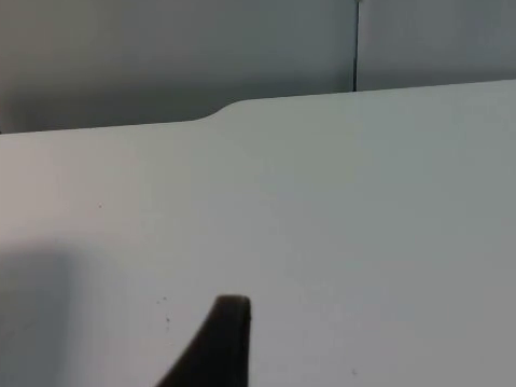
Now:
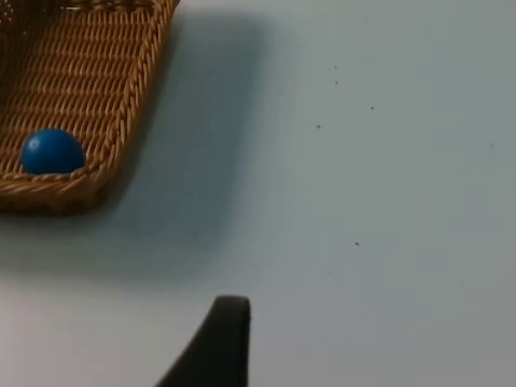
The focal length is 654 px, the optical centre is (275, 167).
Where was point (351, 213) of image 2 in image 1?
out of view
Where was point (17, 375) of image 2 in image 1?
out of view
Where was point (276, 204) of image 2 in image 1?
out of view
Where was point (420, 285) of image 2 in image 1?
out of view
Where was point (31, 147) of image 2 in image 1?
out of view
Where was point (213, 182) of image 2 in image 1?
out of view
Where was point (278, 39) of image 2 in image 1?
[91, 273]
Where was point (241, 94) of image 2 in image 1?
[50, 365]
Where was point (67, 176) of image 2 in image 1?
out of view
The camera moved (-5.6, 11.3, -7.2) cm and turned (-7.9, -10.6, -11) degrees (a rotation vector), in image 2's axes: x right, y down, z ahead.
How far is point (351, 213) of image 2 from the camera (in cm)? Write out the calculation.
Match in image 1: out of view, so can't triangulate
Depth ≈ 47.8 cm
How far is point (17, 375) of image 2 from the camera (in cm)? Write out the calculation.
Match in image 1: out of view, so can't triangulate
Depth ≈ 40.5 cm
